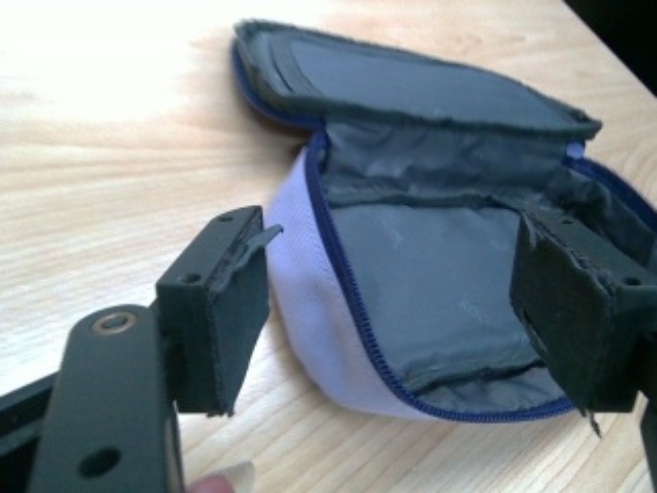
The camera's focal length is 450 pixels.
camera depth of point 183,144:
8 in
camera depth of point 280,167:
9 in
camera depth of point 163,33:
10 in
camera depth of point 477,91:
10 in
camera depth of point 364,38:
12 in
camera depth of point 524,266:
4 in
